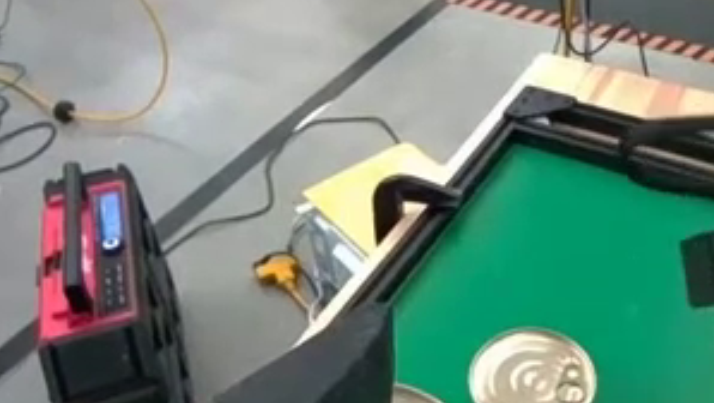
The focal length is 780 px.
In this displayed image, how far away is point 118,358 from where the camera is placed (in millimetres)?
1282

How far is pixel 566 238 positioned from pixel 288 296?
4.045ft

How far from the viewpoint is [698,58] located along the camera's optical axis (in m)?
2.34

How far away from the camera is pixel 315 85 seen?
2.48 metres

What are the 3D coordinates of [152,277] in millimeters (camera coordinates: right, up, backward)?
(-367, -139, -1524)

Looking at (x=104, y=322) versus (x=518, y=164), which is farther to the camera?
(x=104, y=322)

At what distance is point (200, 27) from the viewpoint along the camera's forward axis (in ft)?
9.27

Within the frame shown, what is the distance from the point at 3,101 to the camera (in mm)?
2601

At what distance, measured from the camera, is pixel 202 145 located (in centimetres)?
231.6

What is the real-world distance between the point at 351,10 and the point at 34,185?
118.4cm

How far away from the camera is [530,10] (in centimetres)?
267.9

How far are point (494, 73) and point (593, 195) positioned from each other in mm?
1757

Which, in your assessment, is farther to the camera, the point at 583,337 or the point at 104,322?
the point at 104,322

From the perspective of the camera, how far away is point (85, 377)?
4.191 ft

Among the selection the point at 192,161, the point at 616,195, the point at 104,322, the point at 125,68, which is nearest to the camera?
the point at 616,195

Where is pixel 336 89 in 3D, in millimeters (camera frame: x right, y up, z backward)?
(-51, 345, -2447)

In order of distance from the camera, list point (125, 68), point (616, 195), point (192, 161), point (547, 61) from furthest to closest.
point (125, 68) → point (192, 161) → point (547, 61) → point (616, 195)

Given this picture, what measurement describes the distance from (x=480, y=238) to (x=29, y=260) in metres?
1.62

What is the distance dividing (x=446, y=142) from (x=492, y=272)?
1556 millimetres

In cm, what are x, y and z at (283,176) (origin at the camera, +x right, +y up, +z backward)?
(-18.5, 6.9, -216.8)

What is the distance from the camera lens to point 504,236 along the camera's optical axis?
684 millimetres

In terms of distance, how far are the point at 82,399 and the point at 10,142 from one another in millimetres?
1353

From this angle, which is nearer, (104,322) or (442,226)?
(442,226)
